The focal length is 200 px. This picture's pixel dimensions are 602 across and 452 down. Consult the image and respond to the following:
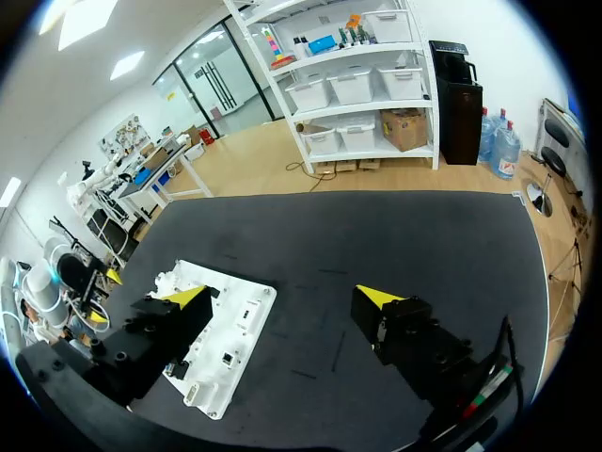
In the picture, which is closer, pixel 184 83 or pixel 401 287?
pixel 401 287

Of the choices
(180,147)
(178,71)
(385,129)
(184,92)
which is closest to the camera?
(385,129)

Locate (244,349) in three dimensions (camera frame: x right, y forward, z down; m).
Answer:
(-0.069, 0.246, 0.192)

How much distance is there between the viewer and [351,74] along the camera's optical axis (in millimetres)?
942

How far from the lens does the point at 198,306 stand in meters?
0.086

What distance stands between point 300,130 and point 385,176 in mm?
722

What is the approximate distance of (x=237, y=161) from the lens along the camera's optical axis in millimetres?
2432

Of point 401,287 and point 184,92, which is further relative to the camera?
point 184,92

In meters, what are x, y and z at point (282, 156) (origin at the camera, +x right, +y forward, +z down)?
(-0.086, 2.069, -0.687)

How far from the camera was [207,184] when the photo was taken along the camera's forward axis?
7.693 feet

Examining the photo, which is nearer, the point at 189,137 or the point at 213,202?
the point at 213,202

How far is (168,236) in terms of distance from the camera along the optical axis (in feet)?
1.854

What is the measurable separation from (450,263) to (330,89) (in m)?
1.432

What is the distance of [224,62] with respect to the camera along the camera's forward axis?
2.248m

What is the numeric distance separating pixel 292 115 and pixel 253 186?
2.631ft

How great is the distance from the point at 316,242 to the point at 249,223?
17.5cm

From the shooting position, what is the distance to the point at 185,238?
0.514 meters

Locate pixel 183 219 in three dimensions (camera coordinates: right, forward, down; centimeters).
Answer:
(-35.3, 59.3, -0.3)

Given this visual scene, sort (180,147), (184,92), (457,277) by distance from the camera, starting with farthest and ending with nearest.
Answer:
(184,92) > (180,147) > (457,277)

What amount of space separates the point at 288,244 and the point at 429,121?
1.373m

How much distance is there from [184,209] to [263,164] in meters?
1.577

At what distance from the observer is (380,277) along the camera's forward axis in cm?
25.3

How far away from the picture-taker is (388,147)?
1279mm
